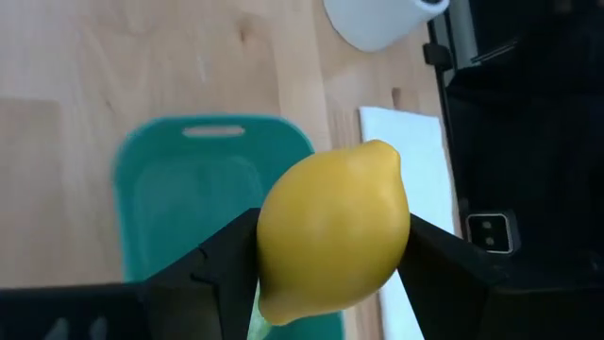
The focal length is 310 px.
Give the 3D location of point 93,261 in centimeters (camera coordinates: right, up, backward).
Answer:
(-11.6, -4.8, -16.7)

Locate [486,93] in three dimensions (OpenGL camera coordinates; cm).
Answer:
(45.1, 19.7, -75.2)

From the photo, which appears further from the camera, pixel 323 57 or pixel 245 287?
pixel 323 57

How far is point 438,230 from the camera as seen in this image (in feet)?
0.287

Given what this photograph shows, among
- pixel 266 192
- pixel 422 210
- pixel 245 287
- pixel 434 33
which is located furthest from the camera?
pixel 434 33

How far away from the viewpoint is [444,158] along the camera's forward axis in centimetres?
34.8

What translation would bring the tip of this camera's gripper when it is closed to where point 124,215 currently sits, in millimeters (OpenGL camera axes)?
(-106, -3, -51)

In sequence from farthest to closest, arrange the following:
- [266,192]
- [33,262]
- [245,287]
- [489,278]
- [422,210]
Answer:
[422,210]
[266,192]
[33,262]
[245,287]
[489,278]

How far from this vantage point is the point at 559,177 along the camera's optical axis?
1.858ft

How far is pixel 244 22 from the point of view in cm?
24.2

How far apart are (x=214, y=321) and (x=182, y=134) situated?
12.5cm

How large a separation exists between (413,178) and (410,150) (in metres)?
0.030

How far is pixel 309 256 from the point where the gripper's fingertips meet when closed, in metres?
0.032

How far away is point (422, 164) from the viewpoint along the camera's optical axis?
12.83 inches

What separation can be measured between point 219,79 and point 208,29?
0.039 meters

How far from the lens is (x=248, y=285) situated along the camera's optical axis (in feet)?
0.274

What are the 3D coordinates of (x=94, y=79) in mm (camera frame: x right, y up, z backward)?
(-125, 56, -180)

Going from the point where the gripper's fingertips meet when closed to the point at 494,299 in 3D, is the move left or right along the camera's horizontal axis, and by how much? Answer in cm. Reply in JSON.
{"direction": "right", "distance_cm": 2.7}

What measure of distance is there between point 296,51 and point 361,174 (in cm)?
21.4

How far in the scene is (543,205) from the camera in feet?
1.912

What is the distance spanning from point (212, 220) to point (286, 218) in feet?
0.447

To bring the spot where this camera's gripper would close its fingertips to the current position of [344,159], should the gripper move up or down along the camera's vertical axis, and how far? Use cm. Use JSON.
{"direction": "up", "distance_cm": 2.3}

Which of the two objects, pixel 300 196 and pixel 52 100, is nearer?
pixel 300 196

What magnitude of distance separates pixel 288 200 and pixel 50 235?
0.497 ft

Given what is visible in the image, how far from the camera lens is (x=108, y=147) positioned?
0.178 meters

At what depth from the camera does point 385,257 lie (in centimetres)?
8.2

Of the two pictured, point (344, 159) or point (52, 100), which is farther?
point (52, 100)
